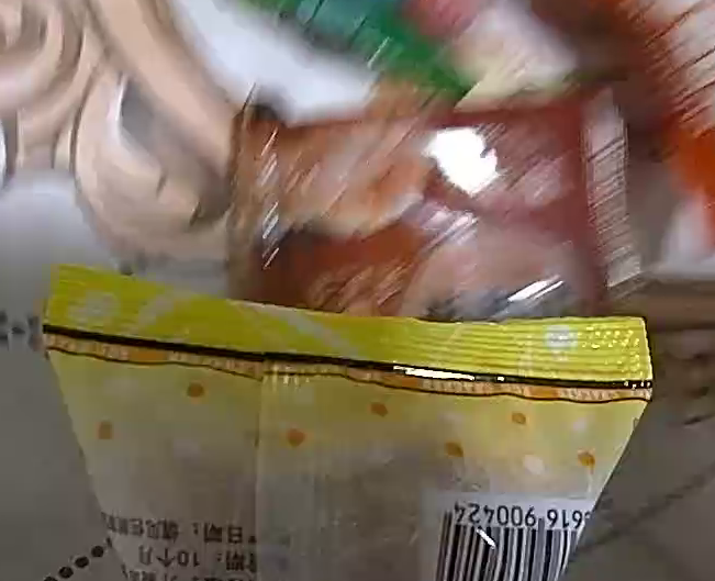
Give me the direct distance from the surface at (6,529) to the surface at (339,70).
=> 11.7 cm
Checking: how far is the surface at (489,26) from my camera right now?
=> 13.8 cm
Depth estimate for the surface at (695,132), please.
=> 14.5 cm
